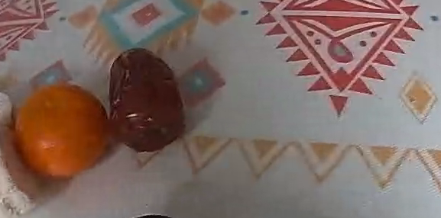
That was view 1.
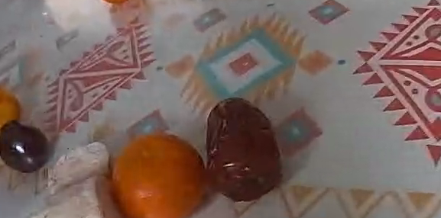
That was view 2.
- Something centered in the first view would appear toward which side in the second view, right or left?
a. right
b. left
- a
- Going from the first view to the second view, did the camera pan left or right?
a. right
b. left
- b
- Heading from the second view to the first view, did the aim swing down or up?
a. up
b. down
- b
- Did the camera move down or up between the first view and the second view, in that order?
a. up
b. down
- a
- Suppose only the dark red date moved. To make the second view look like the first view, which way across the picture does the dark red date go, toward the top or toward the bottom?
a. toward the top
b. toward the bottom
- a
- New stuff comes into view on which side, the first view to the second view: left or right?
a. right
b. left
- b
